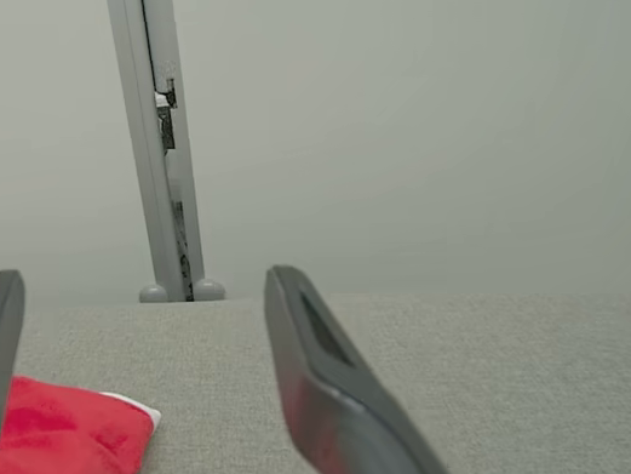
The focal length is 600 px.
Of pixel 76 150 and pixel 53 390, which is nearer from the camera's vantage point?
pixel 53 390

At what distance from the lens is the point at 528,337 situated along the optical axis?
434 millimetres

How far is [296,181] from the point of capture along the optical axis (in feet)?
2.417

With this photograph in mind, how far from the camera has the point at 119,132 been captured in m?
0.676

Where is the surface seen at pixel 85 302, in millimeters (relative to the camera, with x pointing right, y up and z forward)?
(-299, -92, 765)

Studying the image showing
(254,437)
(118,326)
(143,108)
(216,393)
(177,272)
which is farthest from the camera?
(177,272)

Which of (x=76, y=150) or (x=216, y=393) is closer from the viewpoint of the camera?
(x=216, y=393)

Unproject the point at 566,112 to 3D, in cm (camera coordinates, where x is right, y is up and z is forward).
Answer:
(25.8, 13.5, 73.5)

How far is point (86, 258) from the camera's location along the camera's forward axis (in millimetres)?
739

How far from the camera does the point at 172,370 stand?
38.3 cm

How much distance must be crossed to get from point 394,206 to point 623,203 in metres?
0.245

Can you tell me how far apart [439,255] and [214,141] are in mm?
301

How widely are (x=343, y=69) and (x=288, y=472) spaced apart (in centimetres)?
48.1

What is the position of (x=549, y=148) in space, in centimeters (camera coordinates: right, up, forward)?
(24.6, 9.9, 75.2)

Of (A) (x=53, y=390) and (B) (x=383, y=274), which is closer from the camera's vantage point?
(A) (x=53, y=390)

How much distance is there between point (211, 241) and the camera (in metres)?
0.761

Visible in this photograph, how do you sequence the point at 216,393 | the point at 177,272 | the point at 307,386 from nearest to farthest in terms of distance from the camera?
the point at 307,386 → the point at 216,393 → the point at 177,272

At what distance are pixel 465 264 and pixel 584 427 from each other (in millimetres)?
457

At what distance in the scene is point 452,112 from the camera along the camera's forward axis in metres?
0.721

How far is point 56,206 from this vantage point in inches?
27.69

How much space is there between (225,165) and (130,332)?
33.0 cm

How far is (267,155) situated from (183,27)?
6.99 inches

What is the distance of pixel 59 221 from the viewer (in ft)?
2.339
